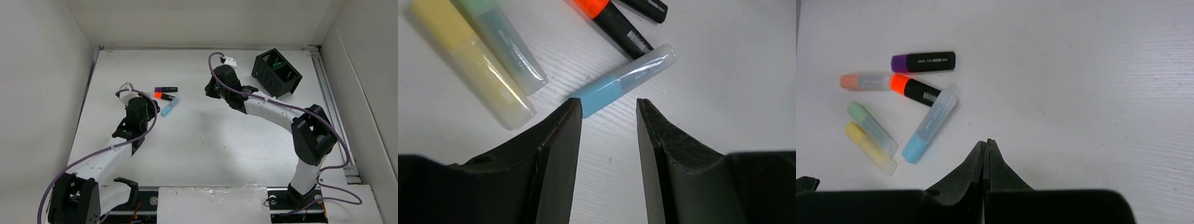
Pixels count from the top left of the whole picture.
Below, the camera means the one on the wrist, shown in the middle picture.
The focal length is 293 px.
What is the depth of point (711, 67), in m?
0.360
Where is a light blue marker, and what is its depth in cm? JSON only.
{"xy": [626, 79], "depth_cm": 26.8}
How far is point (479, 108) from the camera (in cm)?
22.2
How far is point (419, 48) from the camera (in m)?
0.208
